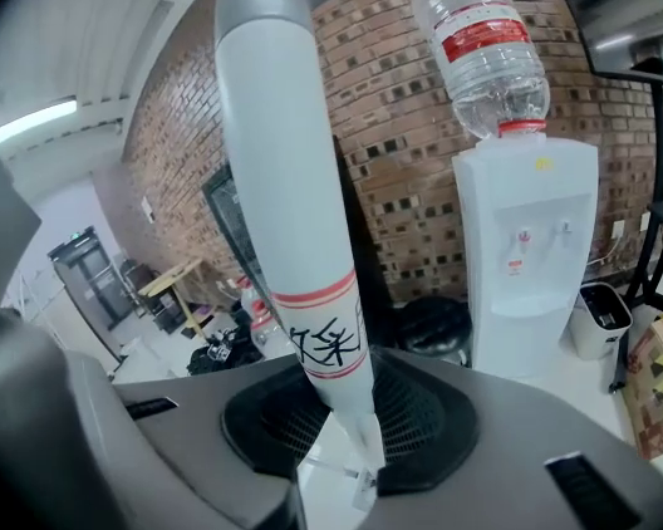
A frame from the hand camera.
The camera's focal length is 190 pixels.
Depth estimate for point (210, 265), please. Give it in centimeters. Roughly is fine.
182
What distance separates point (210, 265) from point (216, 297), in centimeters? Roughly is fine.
48
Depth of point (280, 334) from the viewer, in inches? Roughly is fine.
37
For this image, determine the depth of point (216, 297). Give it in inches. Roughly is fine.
83
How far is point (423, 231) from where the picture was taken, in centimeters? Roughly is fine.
81
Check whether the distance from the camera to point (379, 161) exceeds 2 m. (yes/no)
No
